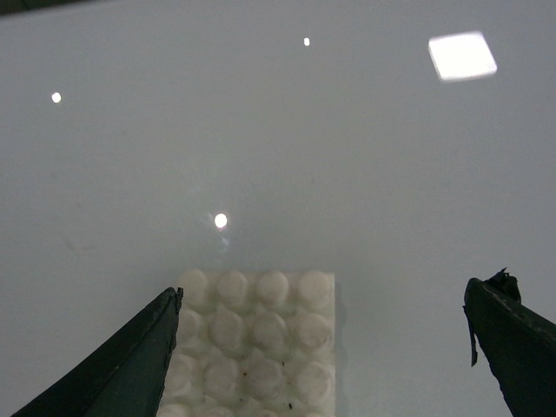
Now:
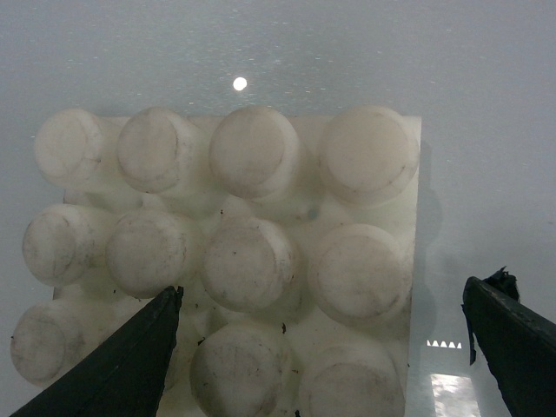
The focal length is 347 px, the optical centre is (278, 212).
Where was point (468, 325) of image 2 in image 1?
on the gripper
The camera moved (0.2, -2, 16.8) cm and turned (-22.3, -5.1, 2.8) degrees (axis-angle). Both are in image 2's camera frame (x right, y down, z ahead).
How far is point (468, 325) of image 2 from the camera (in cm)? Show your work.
Same point in image 1: it moves with the camera, so can't triangulate
Depth by eye ≈ 10.5 cm
